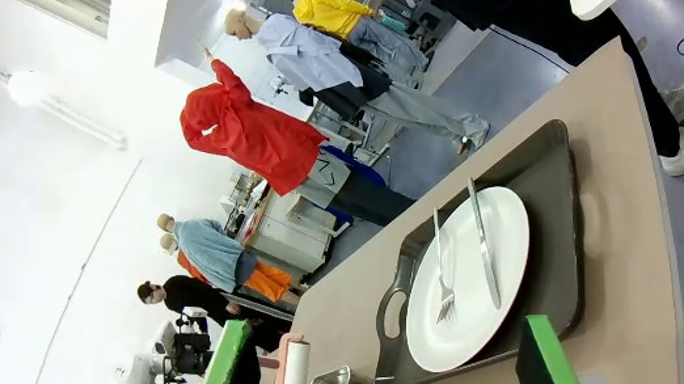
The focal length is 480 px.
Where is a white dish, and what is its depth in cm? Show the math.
Position in the image: (442, 345)
Edge pixels: (427, 370), (508, 188)
Apparent size = sqrt((508 - 427)**2 + (370 - 188)**2) = 199 px
Real size ~ 25.6 cm
Distance = focal length * real size / apparent size = 480 * 25.6 / 199 = 61.7 cm
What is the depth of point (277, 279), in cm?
415.3
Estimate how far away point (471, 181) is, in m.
0.67
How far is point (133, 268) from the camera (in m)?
4.36
